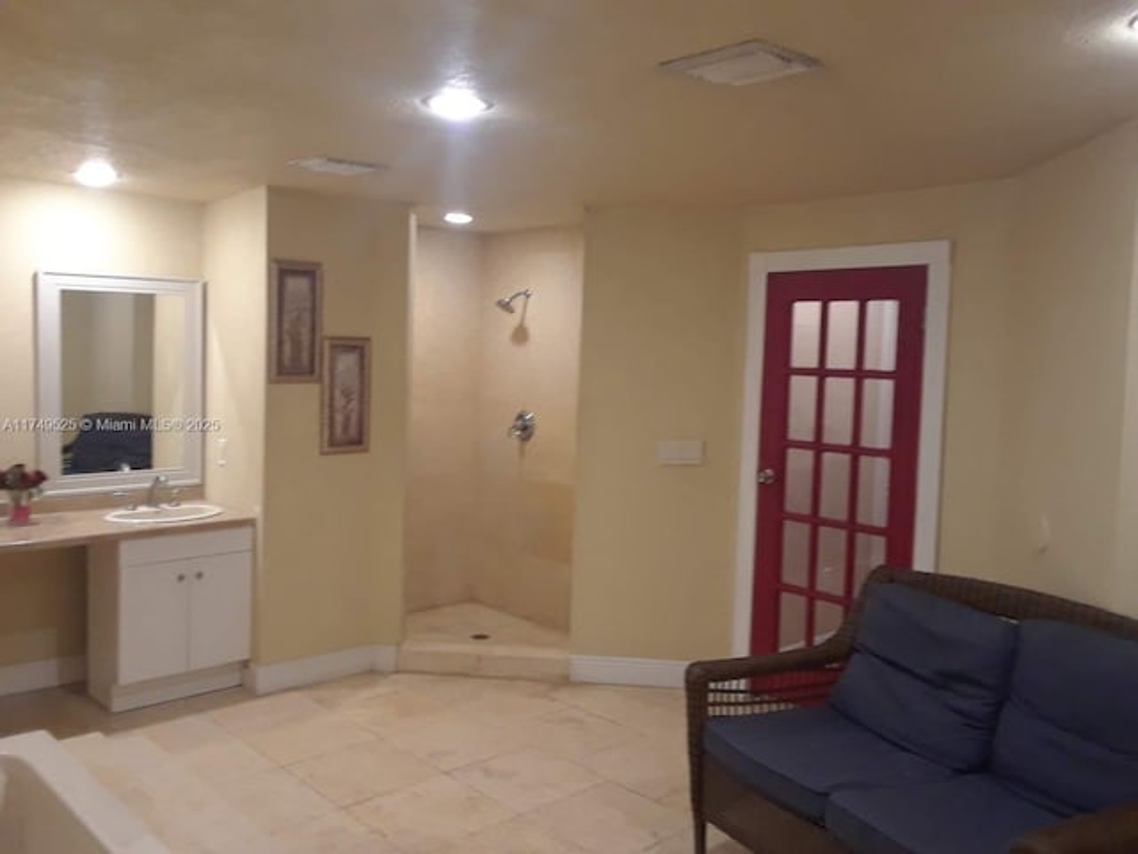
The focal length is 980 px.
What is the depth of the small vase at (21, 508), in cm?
409.4
